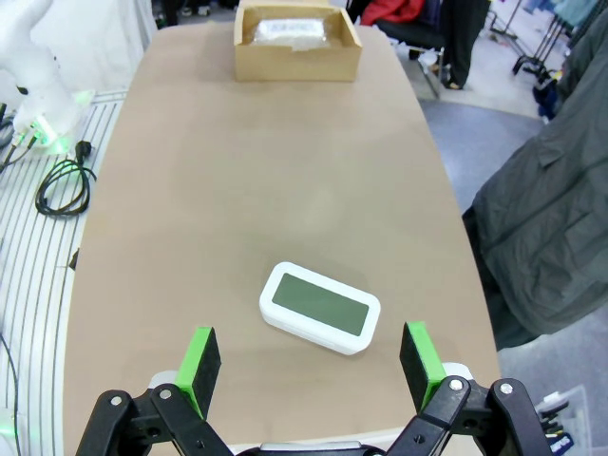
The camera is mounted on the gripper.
Query: camera to the spot at <518, 15> distance pls
(a) 3.405 m
(b) 2.095 m
Result: (a)
Query: camera to the spot at <218, 423> distance pls
(a) 0.355 m
(b) 0.751 m
Result: (a)
Query: camera to the spot at <69, 271> distance pls
(a) 0.550 m
(b) 0.306 m
Result: (a)
Query: camera to the spot at <75, 287> distance pls
(a) 0.263 m
(b) 0.167 m
(c) 0.414 m
(d) 0.106 m
Result: (c)
Query: camera to the spot at <21, 294> distance pls
(a) 1.121 m
(b) 0.241 m
(c) 0.519 m
Result: (c)
Query: camera to the spot at <317, 395> distance pls
(a) 0.190 m
(b) 0.382 m
Result: (b)
Query: Report the point-to-point distance between the spot at <518, 15> and the spot at <21, 294>.
(a) 5.516 m
(b) 2.993 m
Result: (a)
